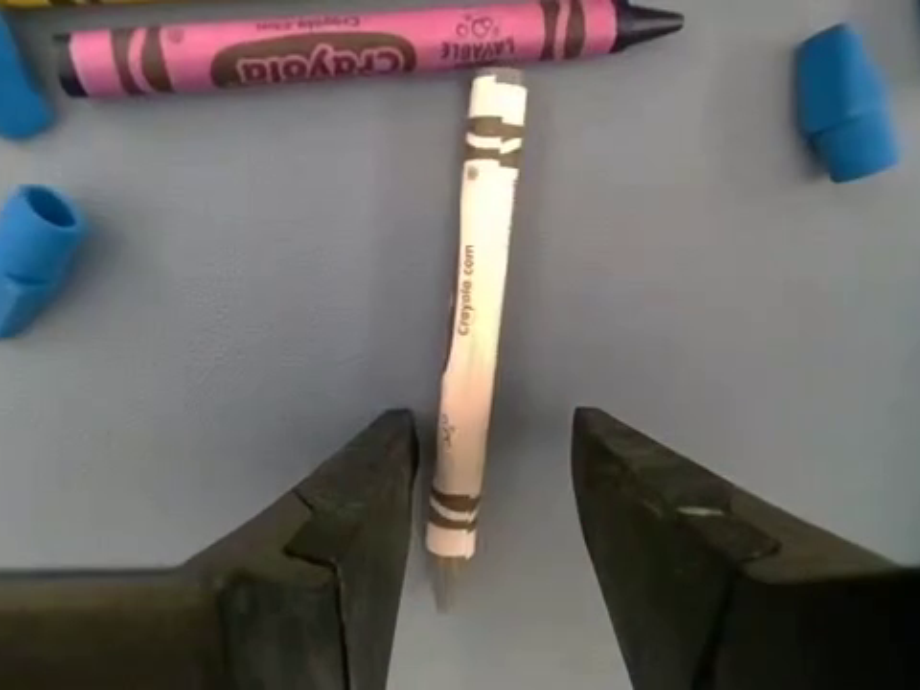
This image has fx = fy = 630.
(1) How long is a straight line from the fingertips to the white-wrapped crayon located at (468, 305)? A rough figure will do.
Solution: Approximately 3 cm.
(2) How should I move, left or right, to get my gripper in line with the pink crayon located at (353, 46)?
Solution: Confirmed: left.
